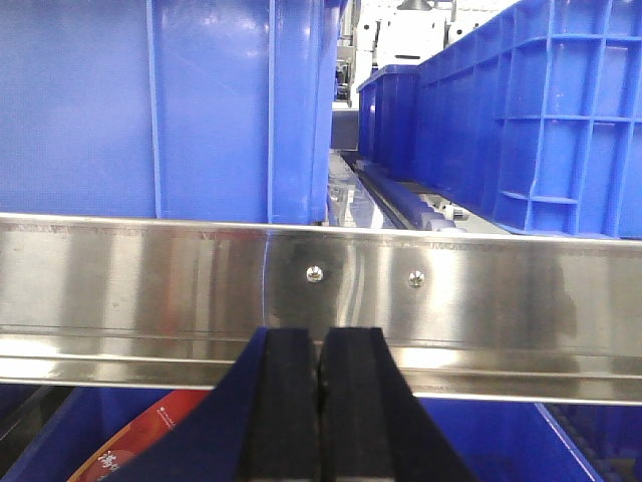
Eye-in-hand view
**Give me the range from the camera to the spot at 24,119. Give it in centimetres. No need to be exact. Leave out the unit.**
29

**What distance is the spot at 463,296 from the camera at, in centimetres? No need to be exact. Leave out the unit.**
28

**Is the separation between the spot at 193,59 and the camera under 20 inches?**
yes

